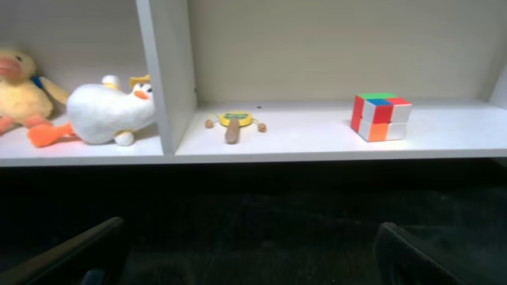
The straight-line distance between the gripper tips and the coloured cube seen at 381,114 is twenty-eight centimetres.
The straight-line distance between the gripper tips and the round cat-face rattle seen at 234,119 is twenty-nine centimetres.
